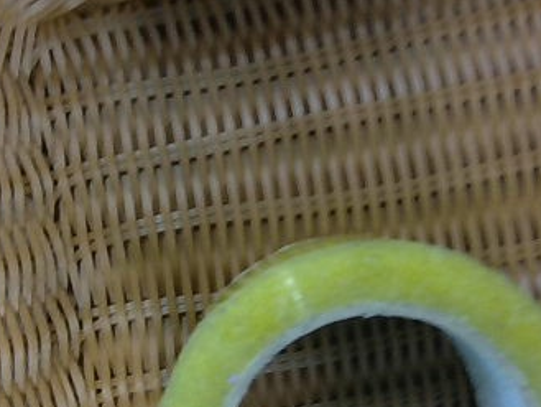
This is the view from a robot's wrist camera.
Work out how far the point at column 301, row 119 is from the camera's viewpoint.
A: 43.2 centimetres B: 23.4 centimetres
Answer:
B
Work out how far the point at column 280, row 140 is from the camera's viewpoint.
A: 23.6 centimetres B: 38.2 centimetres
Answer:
A
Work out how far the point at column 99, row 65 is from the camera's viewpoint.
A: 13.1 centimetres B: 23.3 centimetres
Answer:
B
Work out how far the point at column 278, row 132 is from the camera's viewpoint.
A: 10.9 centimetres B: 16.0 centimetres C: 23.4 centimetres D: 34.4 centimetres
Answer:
C
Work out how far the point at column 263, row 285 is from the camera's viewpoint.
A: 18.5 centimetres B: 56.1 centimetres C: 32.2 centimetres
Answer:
A
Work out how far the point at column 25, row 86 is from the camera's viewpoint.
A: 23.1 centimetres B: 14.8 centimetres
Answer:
A
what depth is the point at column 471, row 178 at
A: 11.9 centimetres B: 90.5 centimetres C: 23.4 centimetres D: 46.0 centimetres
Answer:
C
